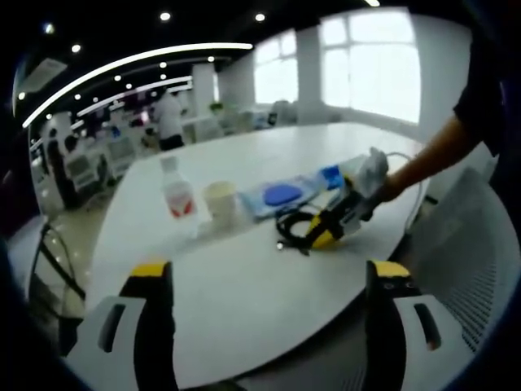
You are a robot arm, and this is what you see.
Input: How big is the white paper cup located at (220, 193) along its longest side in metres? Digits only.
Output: 0.10
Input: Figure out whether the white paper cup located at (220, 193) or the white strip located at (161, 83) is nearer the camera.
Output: white paper cup
